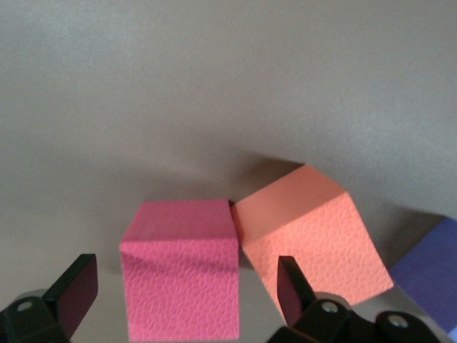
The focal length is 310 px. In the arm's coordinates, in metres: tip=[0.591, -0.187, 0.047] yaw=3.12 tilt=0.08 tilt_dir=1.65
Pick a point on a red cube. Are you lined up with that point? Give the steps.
Red cube: at (180, 280)
Spot straight below the gripper: (186, 272)
Offset right in the picture: about -0.003 m
Offset up in the picture: about 0.000 m
Picture right, in the arm's axes = (cos(yaw), sin(yaw)) = (cos(3.12), sin(3.12)) = (-1.000, 0.022)
Picture up, in the arm's axes = (-sin(yaw), cos(yaw)) = (-0.022, -1.000)
Move = offset right * picture right + offset up * picture up = -0.003 * (-1.000, 0.022) + 0.000 * (-0.022, -1.000) = (0.003, 0.000) m
Target = tip + move = (0.591, -0.187) + (0.003, 0.000) = (0.594, -0.187) m
Length of the move = sqrt(0.003^2 + 0.000^2) = 0.003 m
Lined up (within 0.02 m)? 0.003 < 0.02, so yes
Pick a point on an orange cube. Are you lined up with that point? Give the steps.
Orange cube: at (314, 236)
Spot straight below the gripper: (186, 272)
Offset right in the picture: about 0.066 m
Offset up in the picture: about 0.022 m
Picture right, in the arm's axes = (cos(yaw), sin(yaw)) = (cos(3.12), sin(3.12)) = (-1.000, 0.022)
Picture up, in the arm's axes = (-sin(yaw), cos(yaw)) = (-0.022, -1.000)
Move = offset right * picture right + offset up * picture up = 0.066 * (-1.000, 0.022) + 0.022 * (-0.022, -1.000) = (-0.066, -0.021) m
Target = tip + move = (0.591, -0.187) + (-0.066, -0.021) = (0.525, -0.208) m
Length of the move = sqrt((-0.066)^2 + (-0.021)^2) = 0.069 m
Lined up (within 0.02 m)? 0.069 >= 0.02, so no
